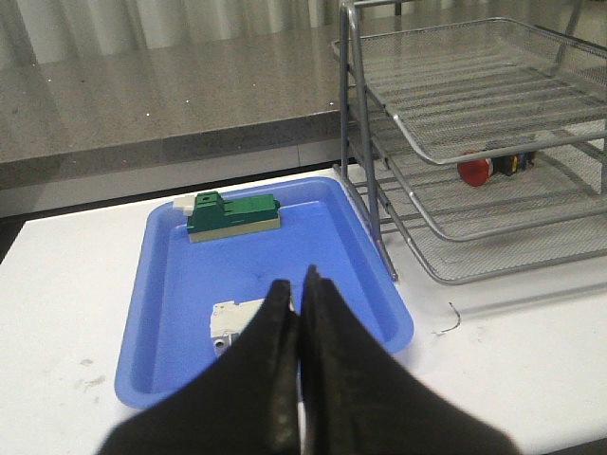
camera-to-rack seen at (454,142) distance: 0.42 meters.
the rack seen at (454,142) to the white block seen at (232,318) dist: 0.26 meters.
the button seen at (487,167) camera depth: 0.46 meters.
